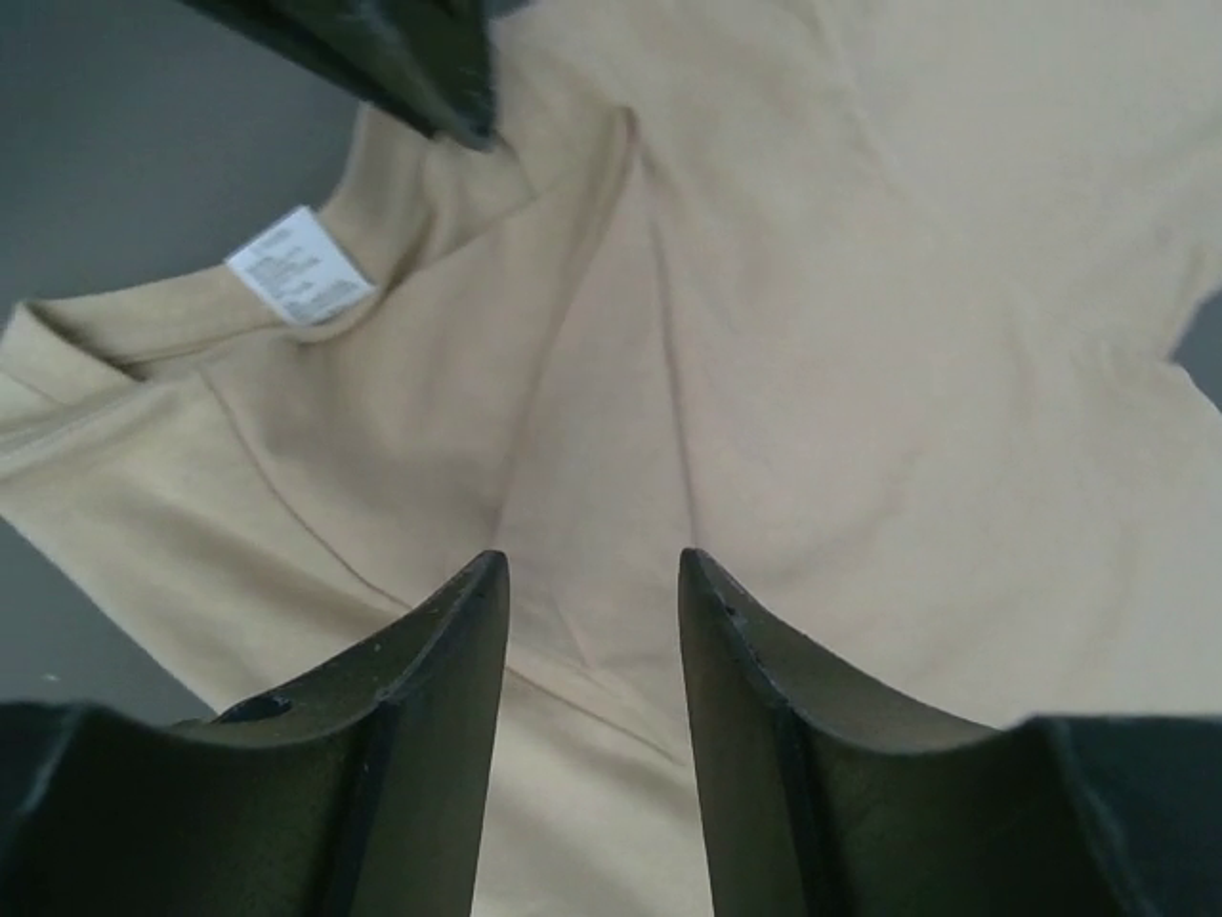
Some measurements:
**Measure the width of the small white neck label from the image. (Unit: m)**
About 0.029 m across.

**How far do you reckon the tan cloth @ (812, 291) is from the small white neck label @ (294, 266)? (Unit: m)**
Somewhere around 0.174 m.

